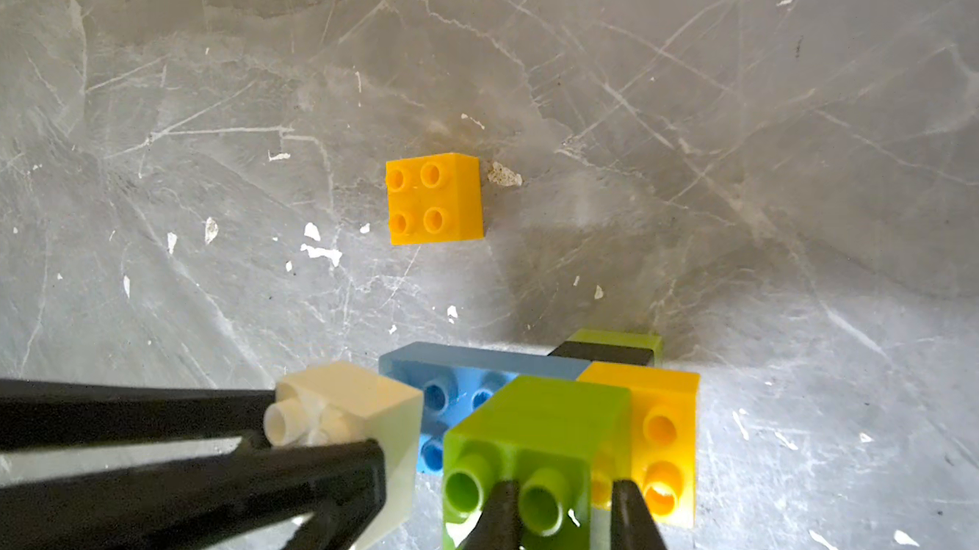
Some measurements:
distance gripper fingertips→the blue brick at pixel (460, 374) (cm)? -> roughly 5.1 cm
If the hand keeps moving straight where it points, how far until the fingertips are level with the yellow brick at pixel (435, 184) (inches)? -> roughly 3.8 in
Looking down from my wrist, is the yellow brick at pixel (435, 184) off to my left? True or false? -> true
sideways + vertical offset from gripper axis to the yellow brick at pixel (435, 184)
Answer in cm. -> left: 4.5 cm; up: 2.2 cm
